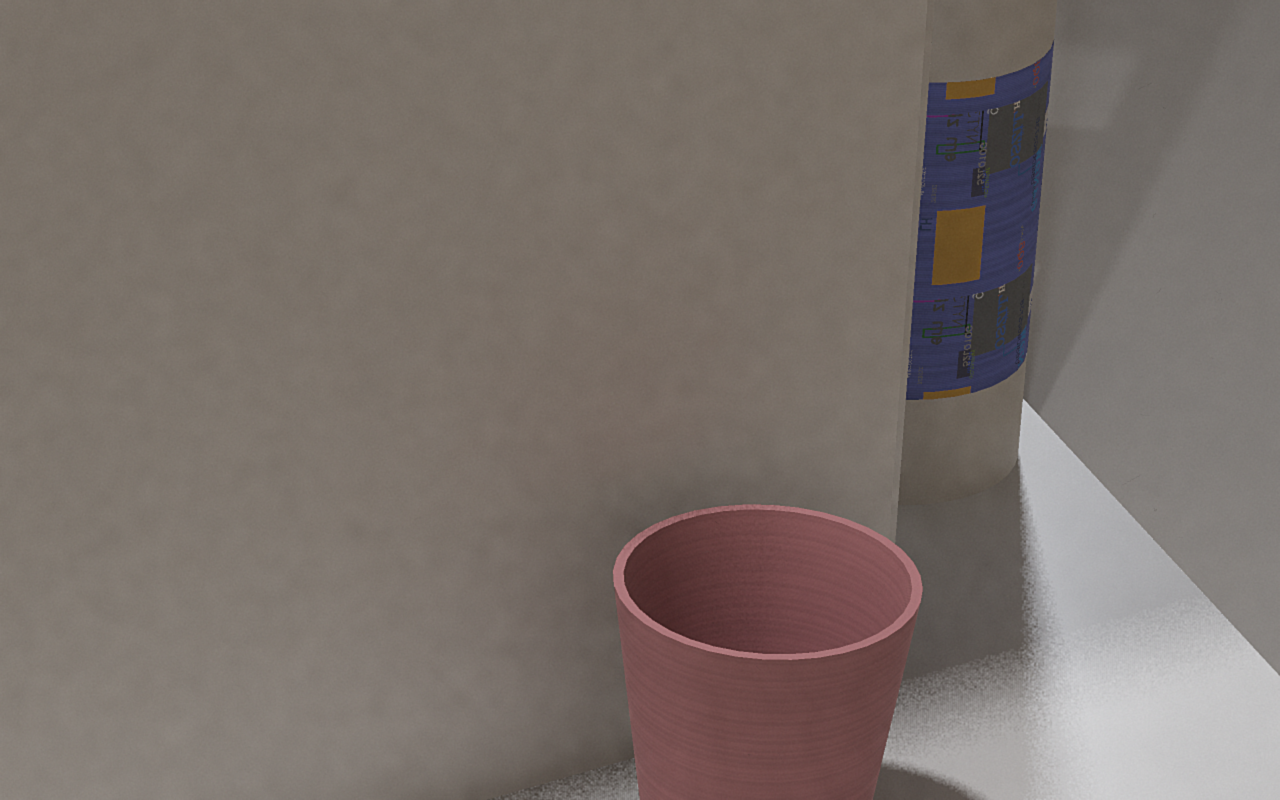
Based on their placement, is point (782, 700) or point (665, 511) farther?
point (665, 511)

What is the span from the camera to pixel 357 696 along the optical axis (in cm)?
137.5

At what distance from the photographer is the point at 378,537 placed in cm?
135.4

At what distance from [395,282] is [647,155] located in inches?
3.30

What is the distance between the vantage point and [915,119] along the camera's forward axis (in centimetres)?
139.2

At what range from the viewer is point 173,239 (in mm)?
1274

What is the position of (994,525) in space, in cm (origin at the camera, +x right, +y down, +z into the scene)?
(11.8, 4.2, 158.0)

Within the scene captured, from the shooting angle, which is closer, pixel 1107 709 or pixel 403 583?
pixel 403 583

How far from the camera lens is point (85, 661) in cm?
131.8

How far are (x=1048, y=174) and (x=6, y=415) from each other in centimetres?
281.9

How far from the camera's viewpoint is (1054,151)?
13.373 ft

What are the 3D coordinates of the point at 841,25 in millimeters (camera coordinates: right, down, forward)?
(58, -108, 1363)

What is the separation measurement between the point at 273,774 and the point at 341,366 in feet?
0.426

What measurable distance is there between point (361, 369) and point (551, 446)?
74 mm

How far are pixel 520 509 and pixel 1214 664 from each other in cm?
25.8

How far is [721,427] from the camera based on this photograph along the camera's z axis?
4.607 ft

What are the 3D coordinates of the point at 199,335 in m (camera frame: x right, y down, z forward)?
(-0.120, -0.018, 1.291)

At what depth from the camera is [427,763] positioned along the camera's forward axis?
1.400m

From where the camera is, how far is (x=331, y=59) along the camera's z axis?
4.184 feet

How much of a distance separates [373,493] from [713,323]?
116 mm
